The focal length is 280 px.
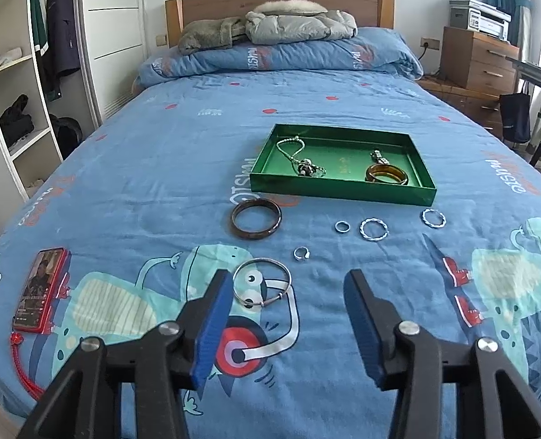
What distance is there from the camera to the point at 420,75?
1.274 meters

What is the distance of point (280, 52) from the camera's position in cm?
121.9

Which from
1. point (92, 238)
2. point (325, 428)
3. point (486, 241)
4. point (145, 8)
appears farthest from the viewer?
point (145, 8)

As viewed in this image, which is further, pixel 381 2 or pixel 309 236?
pixel 381 2

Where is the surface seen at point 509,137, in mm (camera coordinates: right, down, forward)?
(1589, -528, 1282)

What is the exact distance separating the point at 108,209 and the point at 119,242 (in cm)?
10.4

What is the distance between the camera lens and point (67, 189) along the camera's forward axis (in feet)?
1.720

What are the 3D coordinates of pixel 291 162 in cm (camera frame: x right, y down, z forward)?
(3.9, -10.7, 51.3)

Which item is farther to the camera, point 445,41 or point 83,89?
point 445,41

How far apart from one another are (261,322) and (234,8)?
1893mm

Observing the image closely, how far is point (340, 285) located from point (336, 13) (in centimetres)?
156.0

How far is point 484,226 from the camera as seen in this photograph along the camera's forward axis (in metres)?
0.351

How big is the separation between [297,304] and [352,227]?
0.462 ft

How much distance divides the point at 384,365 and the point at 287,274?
0.265m

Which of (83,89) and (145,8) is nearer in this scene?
(83,89)

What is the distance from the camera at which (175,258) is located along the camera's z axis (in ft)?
1.172

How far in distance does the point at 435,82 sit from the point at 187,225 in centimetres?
180.7

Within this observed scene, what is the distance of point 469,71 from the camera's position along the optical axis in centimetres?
128.2

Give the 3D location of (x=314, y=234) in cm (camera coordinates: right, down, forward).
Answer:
(6.0, 2.0, 37.4)

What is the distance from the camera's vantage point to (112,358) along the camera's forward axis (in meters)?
0.069

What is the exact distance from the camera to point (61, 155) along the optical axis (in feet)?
3.845

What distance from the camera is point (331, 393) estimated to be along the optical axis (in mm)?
221

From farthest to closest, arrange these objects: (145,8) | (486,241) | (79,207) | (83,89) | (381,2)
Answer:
(145,8) > (381,2) > (83,89) > (79,207) > (486,241)
